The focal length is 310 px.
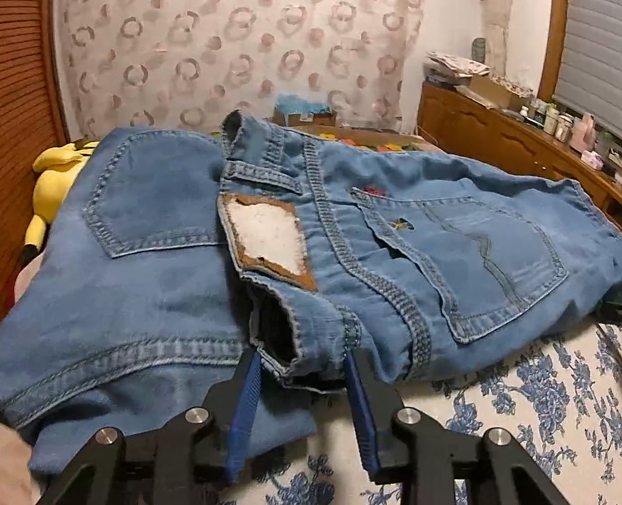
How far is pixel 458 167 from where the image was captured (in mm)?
305

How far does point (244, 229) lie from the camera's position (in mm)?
152

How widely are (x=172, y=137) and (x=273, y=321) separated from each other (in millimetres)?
189

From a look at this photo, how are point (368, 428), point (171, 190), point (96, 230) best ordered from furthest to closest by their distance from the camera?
point (171, 190)
point (96, 230)
point (368, 428)

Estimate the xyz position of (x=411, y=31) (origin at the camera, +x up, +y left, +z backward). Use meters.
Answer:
(1.493, -0.665, -1.606)

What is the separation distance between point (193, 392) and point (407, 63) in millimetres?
2249

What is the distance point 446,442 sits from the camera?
0.193 ft

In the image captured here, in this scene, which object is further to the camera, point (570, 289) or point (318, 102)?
point (318, 102)

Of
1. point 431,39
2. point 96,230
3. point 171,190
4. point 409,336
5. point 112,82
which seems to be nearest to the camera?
point 409,336

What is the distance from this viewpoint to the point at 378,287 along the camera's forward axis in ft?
0.500

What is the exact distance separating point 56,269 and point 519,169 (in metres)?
1.773

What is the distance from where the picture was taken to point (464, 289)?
161 mm

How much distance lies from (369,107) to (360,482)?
212.3 cm

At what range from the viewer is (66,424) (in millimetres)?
72

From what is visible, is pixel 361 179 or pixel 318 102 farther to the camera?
pixel 318 102

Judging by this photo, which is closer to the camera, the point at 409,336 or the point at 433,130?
the point at 409,336

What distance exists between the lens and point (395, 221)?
0.718 feet

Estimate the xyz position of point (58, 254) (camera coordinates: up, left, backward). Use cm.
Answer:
(0.4, 15.7, -14.7)

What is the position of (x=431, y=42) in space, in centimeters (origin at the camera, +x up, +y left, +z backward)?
(148.4, -82.9, -168.0)

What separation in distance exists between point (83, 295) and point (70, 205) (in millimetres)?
108

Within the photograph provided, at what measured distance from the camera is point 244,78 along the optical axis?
1.606m

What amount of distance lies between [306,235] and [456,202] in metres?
0.163

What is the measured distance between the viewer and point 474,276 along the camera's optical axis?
17.2 cm
